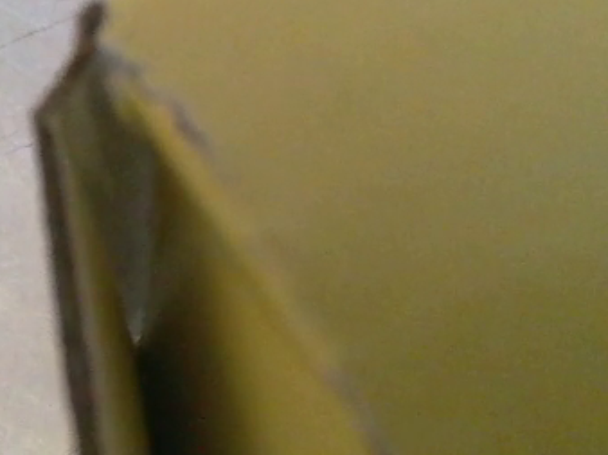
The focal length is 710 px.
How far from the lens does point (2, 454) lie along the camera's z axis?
0.196 m

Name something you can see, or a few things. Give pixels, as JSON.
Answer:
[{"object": "yellow cardboard", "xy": [468, 209]}]

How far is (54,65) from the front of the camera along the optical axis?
0.220 metres

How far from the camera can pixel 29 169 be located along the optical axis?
0.692 feet

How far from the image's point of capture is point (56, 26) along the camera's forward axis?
0.727 ft
